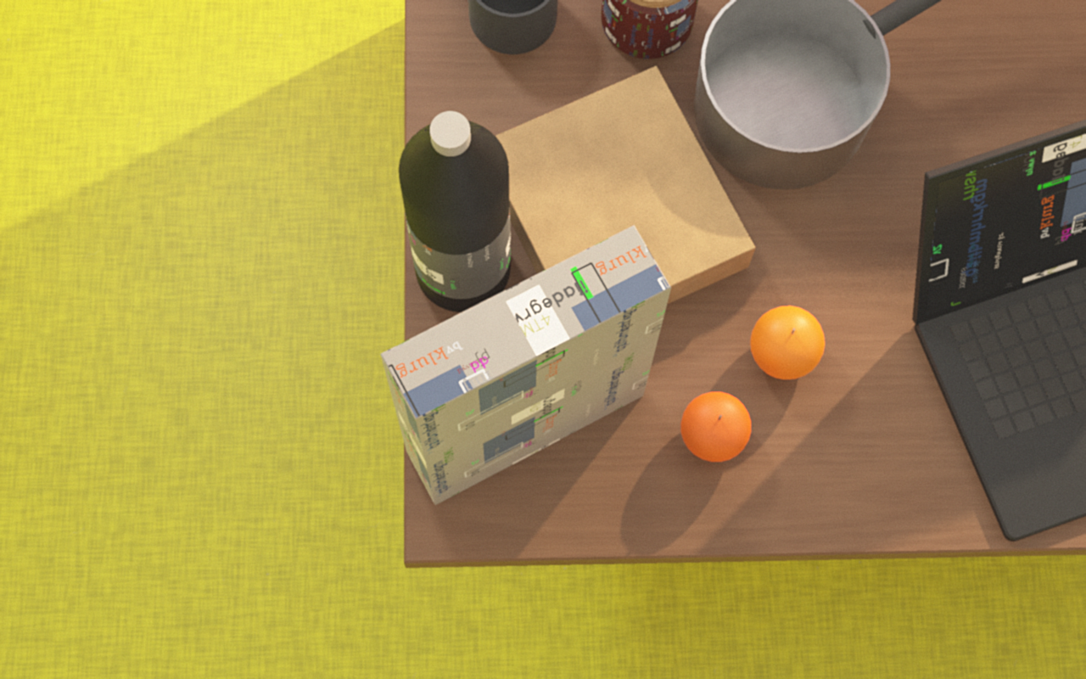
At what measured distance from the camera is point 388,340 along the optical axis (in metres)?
2.253

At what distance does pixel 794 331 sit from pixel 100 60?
1.226 meters

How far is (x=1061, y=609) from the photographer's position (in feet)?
7.094

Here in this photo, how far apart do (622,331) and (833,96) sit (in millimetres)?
455

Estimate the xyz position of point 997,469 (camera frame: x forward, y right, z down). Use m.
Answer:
(1.550, 0.402, 0.115)

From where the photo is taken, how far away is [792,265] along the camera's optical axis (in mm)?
1617

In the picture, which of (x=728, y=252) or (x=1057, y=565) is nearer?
(x=728, y=252)

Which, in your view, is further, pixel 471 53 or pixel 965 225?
pixel 471 53

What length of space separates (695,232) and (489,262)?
7.78 inches

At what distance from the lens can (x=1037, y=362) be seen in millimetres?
1579

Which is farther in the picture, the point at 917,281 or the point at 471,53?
the point at 471,53

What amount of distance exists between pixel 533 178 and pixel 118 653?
0.916 metres

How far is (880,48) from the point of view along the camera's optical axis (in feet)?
5.207

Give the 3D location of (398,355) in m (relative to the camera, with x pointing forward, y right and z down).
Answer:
(1.269, -0.105, 0.011)

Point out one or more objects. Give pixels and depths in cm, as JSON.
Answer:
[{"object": "pot", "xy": [793, 86], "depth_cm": 166.6}]

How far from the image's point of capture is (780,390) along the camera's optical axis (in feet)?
5.190

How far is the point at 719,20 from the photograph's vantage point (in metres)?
1.594

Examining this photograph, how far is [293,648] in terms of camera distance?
2.137 metres
